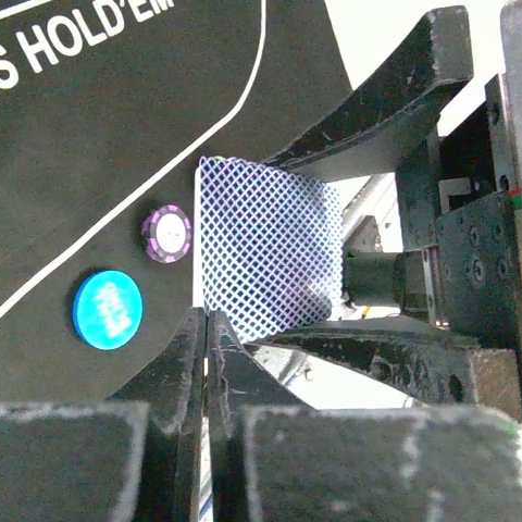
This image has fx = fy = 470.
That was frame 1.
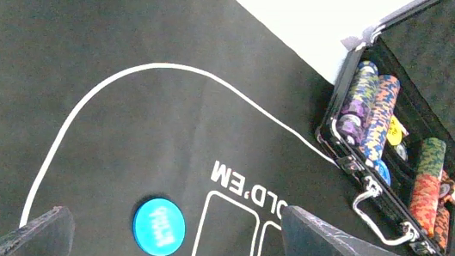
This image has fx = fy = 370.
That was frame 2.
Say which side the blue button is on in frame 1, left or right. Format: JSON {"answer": "left"}
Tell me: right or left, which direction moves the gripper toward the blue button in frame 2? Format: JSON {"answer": "left"}
